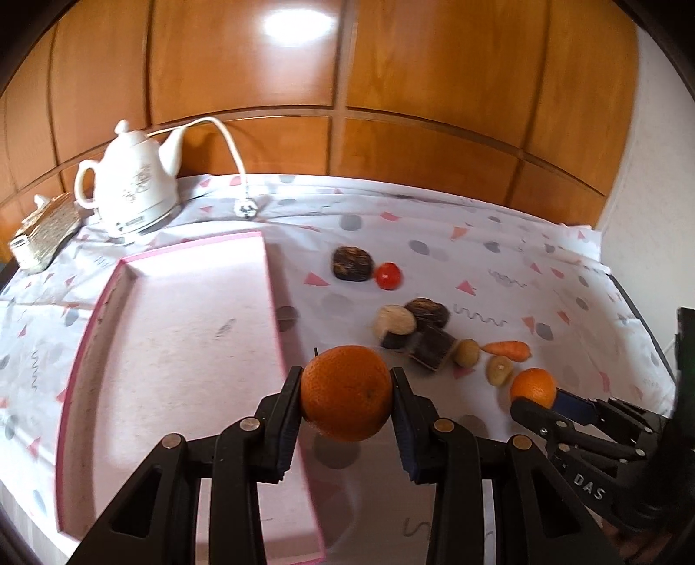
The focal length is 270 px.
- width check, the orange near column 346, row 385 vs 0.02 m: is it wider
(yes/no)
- yes
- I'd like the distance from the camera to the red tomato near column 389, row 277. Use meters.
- 0.269 m
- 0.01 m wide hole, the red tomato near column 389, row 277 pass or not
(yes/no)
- no
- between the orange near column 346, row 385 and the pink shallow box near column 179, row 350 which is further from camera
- the pink shallow box
